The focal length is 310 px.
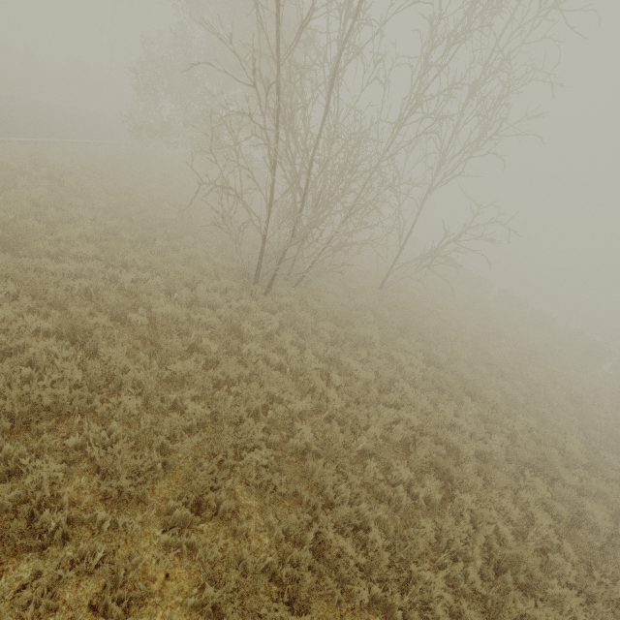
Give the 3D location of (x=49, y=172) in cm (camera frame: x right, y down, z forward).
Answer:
(-1004, -529, 1196)

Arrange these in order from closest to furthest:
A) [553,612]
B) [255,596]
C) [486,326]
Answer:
[255,596] → [553,612] → [486,326]

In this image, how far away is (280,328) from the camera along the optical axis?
9695mm

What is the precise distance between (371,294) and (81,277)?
11.7m

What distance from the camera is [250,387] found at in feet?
21.6

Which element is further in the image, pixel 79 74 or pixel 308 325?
pixel 79 74

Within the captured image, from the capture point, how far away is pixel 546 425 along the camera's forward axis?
1048 cm

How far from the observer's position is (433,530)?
518 centimetres

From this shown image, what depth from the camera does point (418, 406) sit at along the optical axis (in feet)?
25.7

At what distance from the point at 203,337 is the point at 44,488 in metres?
4.14

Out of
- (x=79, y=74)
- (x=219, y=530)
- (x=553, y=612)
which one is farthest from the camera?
(x=79, y=74)

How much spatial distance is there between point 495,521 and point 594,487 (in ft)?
14.4

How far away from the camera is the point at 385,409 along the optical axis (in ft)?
25.0

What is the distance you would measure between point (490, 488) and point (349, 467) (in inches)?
137

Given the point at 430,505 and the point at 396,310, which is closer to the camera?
the point at 430,505

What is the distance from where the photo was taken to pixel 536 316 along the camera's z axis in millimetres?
26125

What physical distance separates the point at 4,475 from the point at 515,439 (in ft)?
38.8

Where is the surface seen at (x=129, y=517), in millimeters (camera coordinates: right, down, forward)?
(-2249, 2587, 3859)

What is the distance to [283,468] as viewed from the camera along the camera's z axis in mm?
5066

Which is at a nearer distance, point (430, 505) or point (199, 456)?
point (199, 456)

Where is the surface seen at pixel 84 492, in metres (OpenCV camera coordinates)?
(-2.99, 2.42, 4.11)

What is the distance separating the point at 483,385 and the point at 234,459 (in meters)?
9.88

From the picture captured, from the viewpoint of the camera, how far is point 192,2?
16.7 meters
